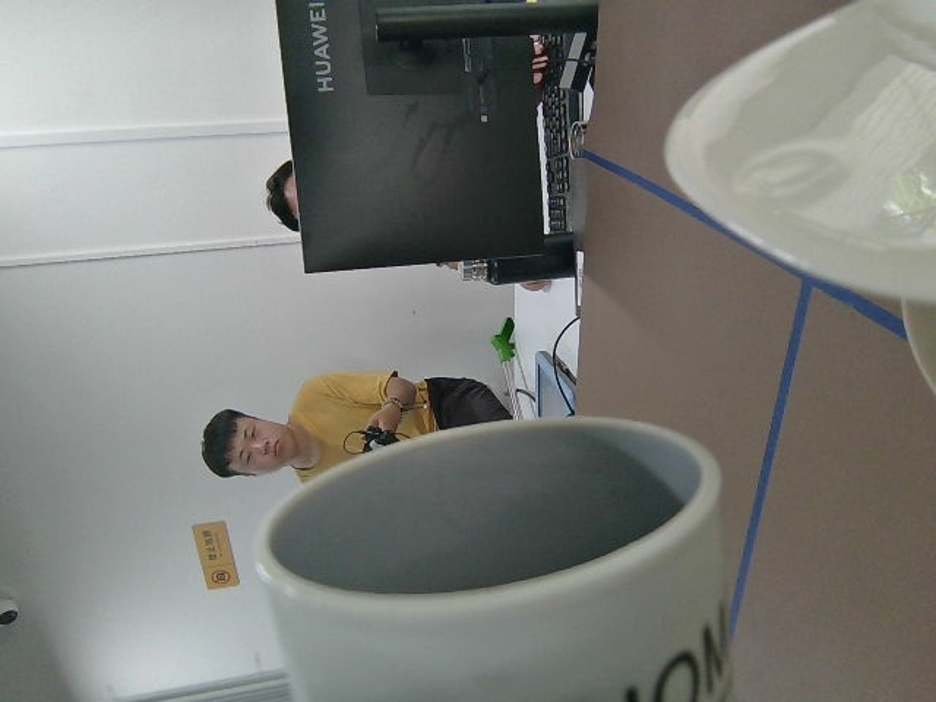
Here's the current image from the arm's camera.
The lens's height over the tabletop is 12.0 inches.
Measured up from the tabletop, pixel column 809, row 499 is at 0.0 inches.
